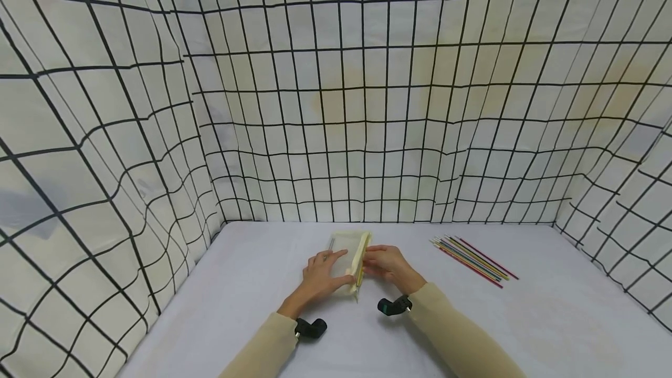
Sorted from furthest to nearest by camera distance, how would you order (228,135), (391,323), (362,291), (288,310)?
(228,135)
(362,291)
(391,323)
(288,310)

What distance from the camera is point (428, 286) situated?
471 millimetres

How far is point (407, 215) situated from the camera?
77.2 cm

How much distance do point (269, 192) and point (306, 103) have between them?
0.986 feet

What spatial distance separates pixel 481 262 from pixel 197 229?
2.332ft

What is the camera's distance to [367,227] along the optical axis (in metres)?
0.77

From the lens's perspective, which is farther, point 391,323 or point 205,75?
point 205,75

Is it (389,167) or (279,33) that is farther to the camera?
(389,167)

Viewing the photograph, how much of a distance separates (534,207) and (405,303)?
529 mm

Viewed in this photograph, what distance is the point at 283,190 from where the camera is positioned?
72.6 cm

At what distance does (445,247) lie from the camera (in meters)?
0.68

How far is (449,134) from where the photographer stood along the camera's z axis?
0.62 m

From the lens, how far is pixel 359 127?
25.05 inches

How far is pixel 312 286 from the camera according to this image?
1.647ft

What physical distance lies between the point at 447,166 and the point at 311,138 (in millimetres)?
360

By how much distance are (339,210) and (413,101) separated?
387 millimetres

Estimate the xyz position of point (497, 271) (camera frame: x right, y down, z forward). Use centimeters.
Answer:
(35.9, 22.0, 61.3)

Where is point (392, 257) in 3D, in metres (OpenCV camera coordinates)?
(0.095, 0.161, 0.539)

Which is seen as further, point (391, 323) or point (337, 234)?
point (337, 234)

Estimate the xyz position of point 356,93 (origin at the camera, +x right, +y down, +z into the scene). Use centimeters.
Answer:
(2.0, -24.3, 59.0)

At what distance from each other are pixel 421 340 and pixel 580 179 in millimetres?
641

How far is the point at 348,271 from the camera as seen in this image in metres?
0.57

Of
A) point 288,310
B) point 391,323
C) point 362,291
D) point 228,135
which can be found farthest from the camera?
point 228,135
